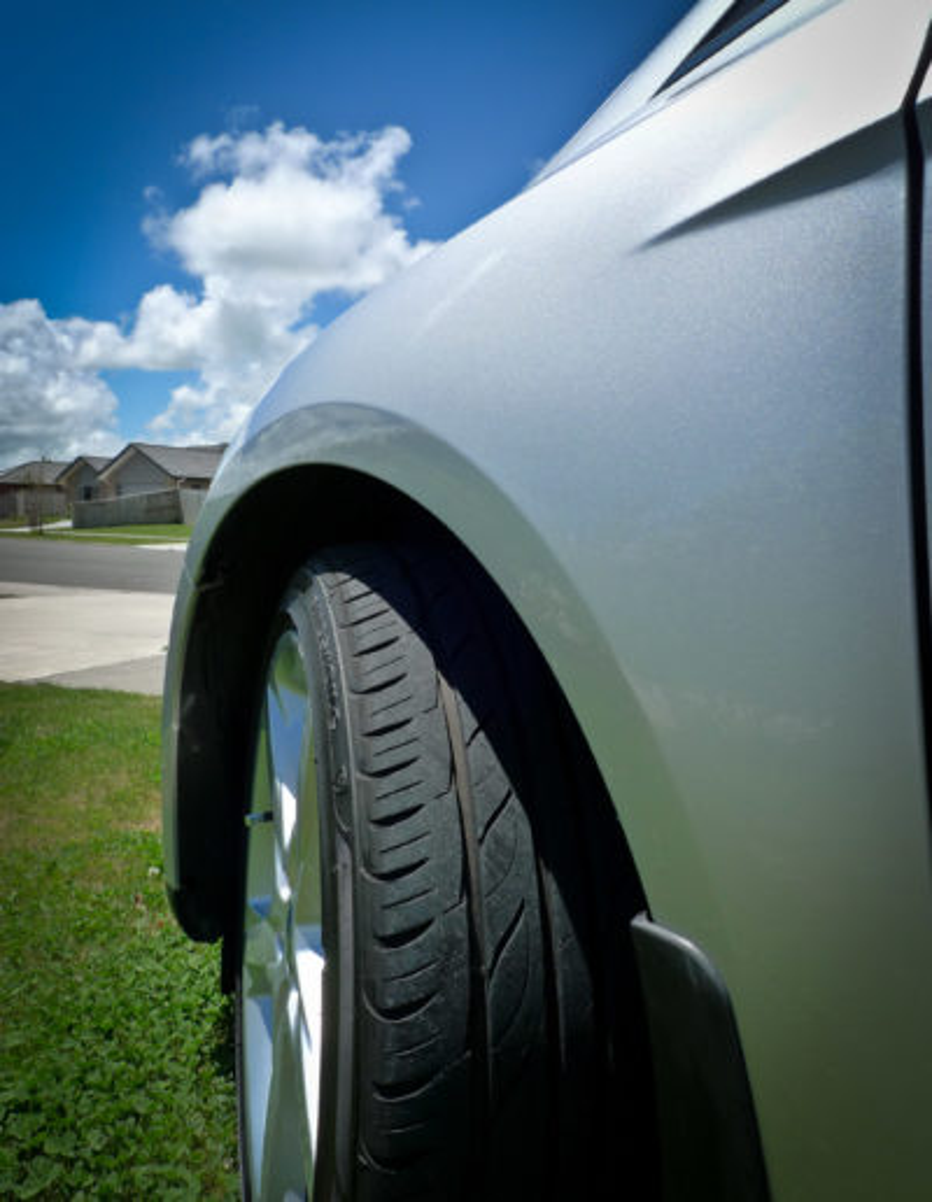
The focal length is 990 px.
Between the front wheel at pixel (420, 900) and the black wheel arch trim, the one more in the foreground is the black wheel arch trim.
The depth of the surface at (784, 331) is 579 mm.
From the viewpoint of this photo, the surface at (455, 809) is 742 mm away.
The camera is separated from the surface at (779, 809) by 563 mm.
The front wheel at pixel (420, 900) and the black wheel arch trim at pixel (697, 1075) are 223 mm apart.
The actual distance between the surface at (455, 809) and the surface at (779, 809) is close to 260 mm.
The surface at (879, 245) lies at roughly 560 mm from the camera.
